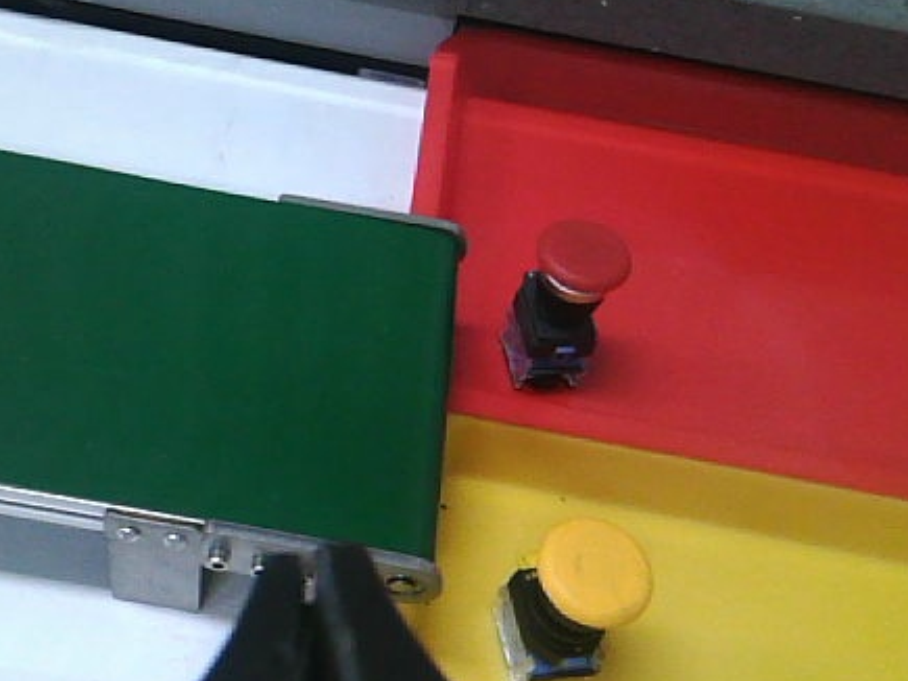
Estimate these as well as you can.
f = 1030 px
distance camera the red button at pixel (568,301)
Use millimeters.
416 millimeters
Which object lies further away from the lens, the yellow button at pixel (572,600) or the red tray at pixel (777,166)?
the red tray
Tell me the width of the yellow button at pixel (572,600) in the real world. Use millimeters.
38 millimeters
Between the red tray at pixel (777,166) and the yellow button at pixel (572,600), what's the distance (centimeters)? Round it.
35 centimeters
